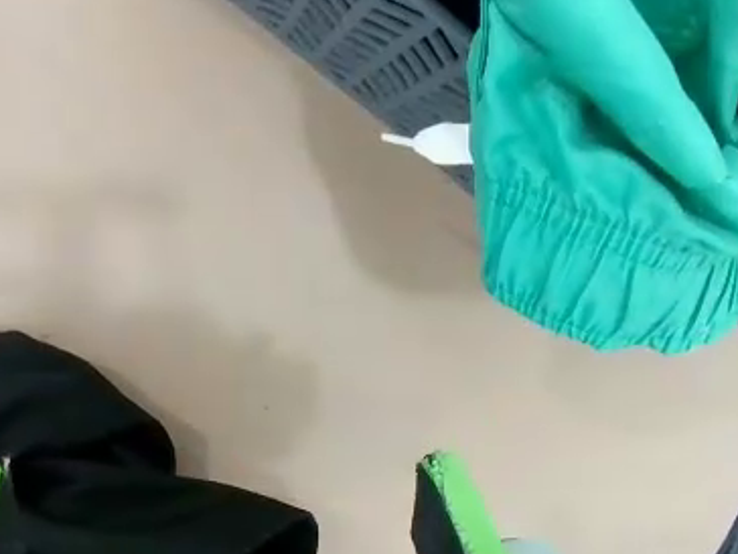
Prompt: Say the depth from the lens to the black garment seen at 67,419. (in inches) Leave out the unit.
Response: 9.6

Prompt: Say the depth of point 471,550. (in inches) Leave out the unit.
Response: 4.4

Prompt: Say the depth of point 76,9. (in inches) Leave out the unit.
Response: 10.9

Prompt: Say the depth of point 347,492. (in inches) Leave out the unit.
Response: 12.8

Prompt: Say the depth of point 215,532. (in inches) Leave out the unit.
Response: 9.7

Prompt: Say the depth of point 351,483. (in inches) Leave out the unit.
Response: 12.8

